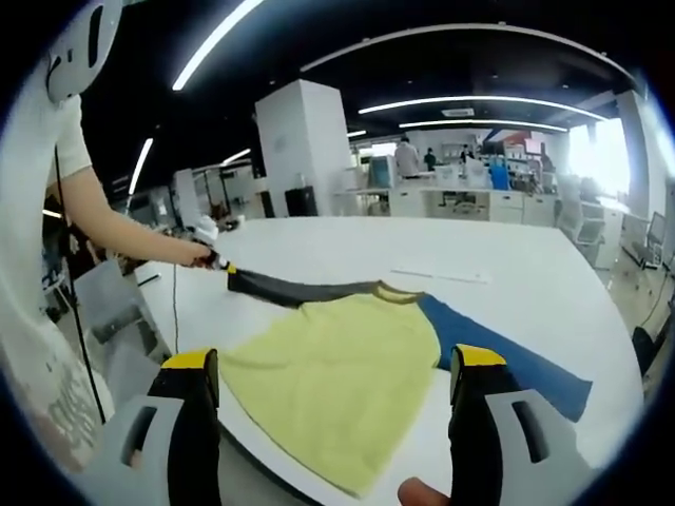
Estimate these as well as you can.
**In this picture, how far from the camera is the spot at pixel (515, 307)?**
Looks like 36.9 cm.

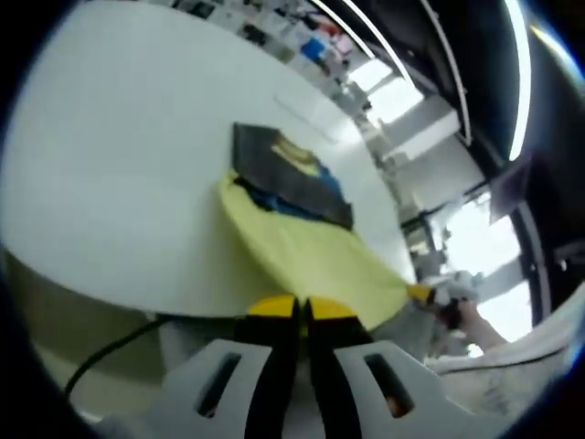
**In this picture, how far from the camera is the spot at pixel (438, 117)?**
Looks like 321.6 cm.

